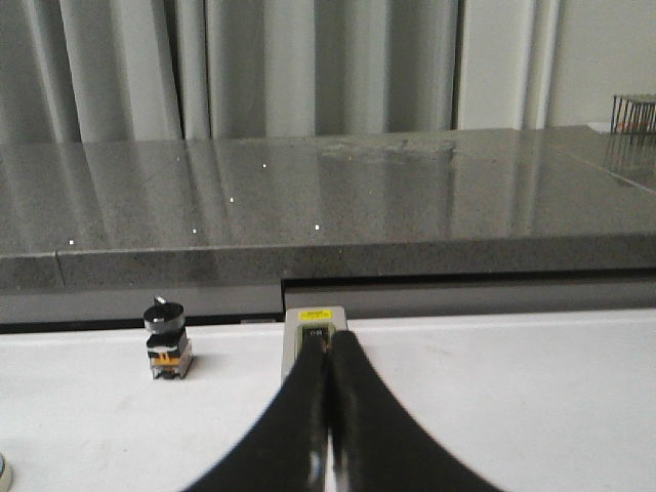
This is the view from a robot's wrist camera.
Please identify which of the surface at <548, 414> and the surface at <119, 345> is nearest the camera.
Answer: the surface at <548, 414>
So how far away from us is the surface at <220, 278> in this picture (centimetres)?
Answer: 53.3 centimetres
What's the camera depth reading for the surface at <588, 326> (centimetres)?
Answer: 54.1 centimetres
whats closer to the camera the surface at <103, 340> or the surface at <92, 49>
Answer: the surface at <103, 340>
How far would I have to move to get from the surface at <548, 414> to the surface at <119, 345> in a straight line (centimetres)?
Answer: 41.3 centimetres
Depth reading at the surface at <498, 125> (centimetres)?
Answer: 112.8 centimetres
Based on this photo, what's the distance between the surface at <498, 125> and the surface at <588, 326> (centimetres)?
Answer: 68.6 centimetres
